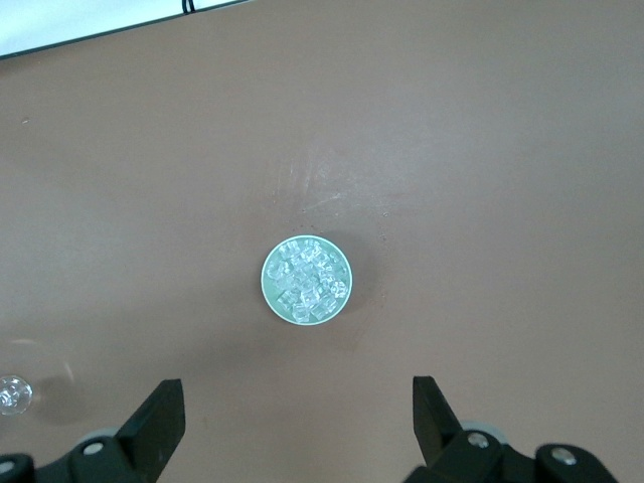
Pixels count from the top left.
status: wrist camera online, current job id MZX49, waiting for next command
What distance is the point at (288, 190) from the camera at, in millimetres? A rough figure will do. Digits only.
618
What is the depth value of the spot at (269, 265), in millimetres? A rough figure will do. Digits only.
577
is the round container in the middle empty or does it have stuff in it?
it's full of clear, ice-like cubes.
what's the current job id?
the current job id is MZX49.
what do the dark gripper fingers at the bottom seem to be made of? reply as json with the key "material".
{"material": "plastic"}
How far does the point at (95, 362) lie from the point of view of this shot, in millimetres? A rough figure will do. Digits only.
649
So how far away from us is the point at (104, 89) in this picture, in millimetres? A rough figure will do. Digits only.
614
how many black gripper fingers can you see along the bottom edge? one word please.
two
